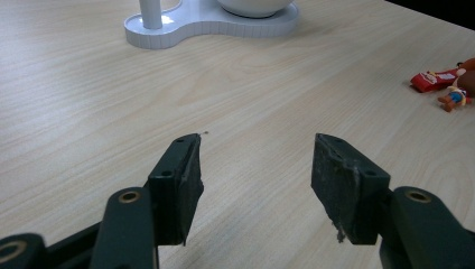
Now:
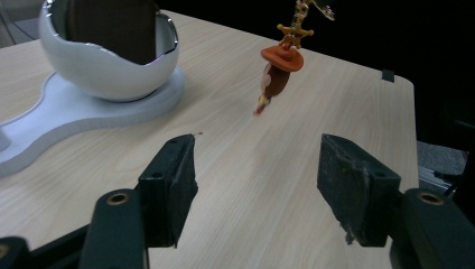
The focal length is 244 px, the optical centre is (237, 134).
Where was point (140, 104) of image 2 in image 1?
[262, 21]
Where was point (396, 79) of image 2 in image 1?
out of view
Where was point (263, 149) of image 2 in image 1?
[376, 80]
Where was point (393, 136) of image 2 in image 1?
out of view
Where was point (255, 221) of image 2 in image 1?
[369, 127]
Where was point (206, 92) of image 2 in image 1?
[317, 28]
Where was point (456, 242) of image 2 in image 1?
on the gripper
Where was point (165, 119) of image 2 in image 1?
[280, 39]
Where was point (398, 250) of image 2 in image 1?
on the gripper
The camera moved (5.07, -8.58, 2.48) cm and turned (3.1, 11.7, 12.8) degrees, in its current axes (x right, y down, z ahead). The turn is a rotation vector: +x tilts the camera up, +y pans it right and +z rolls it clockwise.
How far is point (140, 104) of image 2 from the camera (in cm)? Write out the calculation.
Same point in image 1: (262, 21)
Lens distortion: small
Without the rotation = (262, 21) rotated by (-3.1, -11.7, -12.8) degrees = (188, 38)
Shift in y = 38 − 104 = -66 px
Pixels from centre = 38 − 134 = -96 px
Depth = (focal length × move down − pixels from centre × move ahead) ÷ shift = (244 × (-8.58) − (-96) × 2.48) ÷ (-66) = (-2093.52 − (-238.08)) ÷ (-66) = -1855.44 ÷ (-66) = 28.1 cm
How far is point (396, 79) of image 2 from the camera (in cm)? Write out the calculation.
Same point in image 1: out of view, so can't triangulate
Estimated depth ≈ 42.8 cm
